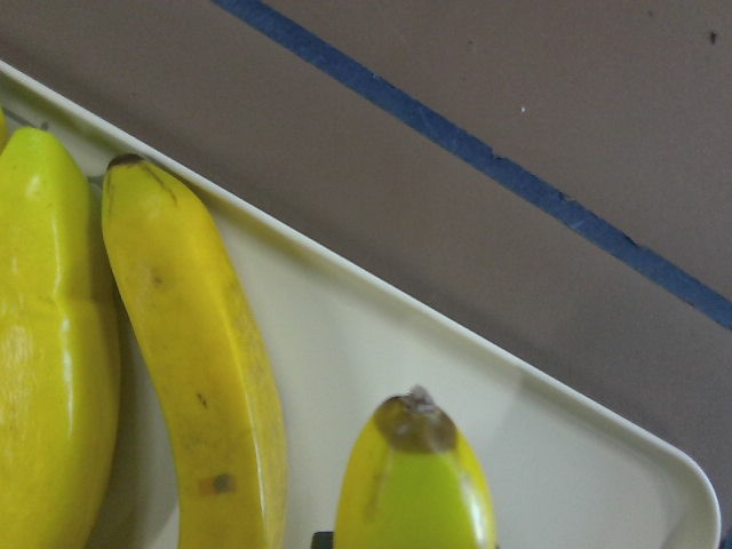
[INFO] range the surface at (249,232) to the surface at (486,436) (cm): 11.9
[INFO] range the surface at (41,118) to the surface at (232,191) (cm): 7.2
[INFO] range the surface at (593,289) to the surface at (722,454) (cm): 8.6
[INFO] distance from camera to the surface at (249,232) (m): 0.197
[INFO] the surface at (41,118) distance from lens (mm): 191
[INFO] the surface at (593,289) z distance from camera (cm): 20.6
